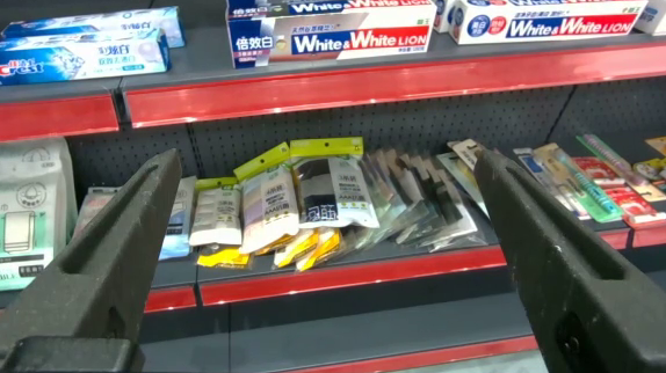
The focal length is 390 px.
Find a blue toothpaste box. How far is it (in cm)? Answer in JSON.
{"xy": [63, 57], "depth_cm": 41.3}
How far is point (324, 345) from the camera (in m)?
0.957
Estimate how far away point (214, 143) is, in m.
0.821
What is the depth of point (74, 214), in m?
0.774
